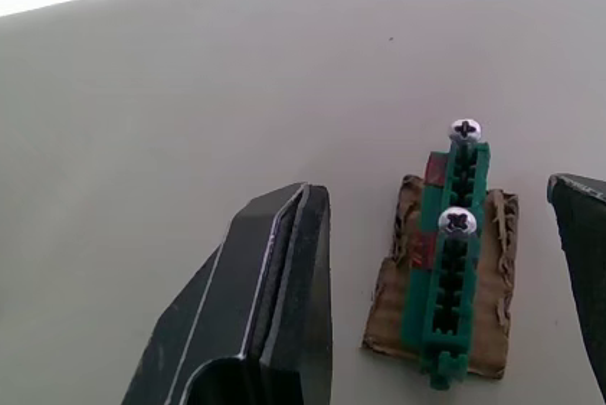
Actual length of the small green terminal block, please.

5.3 centimetres

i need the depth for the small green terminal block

10.3 centimetres

